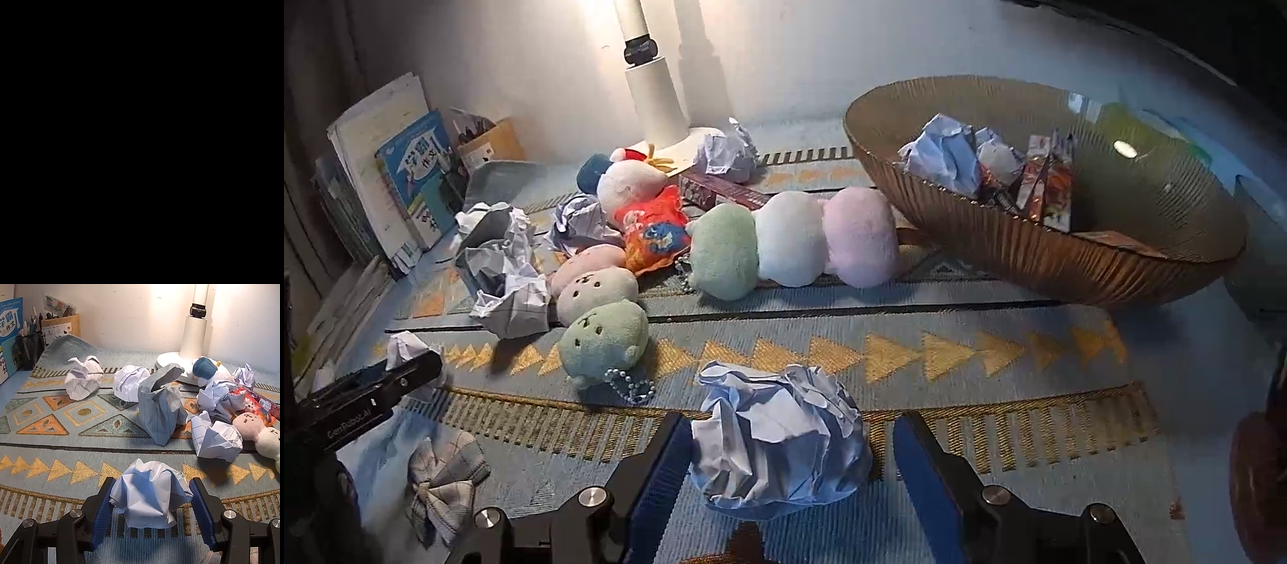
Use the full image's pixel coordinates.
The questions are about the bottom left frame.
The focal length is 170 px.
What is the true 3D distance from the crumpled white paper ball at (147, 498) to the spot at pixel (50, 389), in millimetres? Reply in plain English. The segment joining the crumpled white paper ball at (147, 498) and the spot at pixel (50, 389) has a length of 270 millimetres.
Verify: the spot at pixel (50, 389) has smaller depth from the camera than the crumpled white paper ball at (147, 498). Nope
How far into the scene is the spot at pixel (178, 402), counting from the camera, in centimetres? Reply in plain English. Relative to the camera, the spot at pixel (178, 402) sits at a depth of 16.9 centimetres.
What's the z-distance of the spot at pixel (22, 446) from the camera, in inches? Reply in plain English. The spot at pixel (22, 446) is at a depth of 6.7 inches.
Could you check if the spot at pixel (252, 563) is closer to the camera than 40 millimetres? Nope
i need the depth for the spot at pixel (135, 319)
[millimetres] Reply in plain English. The spot at pixel (135, 319) is at a depth of 357 millimetres.
